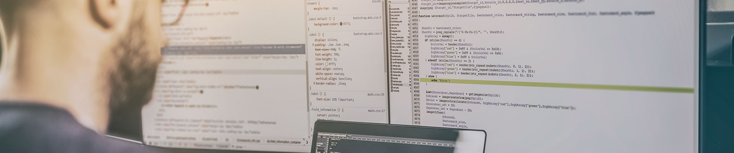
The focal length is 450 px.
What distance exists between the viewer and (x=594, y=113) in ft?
3.04

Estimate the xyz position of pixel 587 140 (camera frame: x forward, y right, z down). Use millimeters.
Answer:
(945, 459, 133)

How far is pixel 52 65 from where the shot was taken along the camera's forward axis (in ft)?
4.41

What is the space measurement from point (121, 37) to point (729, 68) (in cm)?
144

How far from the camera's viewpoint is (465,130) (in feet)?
3.13

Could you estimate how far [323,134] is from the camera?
3.50ft

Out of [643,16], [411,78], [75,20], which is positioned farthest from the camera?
[75,20]

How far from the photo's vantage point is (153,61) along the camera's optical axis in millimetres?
1258

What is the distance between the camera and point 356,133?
104cm

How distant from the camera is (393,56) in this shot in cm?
108

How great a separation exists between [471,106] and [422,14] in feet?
0.78

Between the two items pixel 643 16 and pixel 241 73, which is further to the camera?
pixel 241 73

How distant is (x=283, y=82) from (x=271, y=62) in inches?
2.4

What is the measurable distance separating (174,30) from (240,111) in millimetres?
284

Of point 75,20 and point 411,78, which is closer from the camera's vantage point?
point 411,78

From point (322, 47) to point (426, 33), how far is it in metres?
0.26

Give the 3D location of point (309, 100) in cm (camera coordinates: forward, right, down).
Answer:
(117, -15, 6)

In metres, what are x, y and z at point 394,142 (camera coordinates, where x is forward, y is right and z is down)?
(1.00, 0.06, 0.14)

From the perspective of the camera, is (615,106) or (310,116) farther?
(310,116)

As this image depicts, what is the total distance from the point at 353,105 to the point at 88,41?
79 centimetres

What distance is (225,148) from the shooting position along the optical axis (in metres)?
1.26

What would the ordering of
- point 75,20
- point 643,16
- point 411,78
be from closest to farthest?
point 643,16
point 411,78
point 75,20

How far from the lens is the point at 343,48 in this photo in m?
1.12
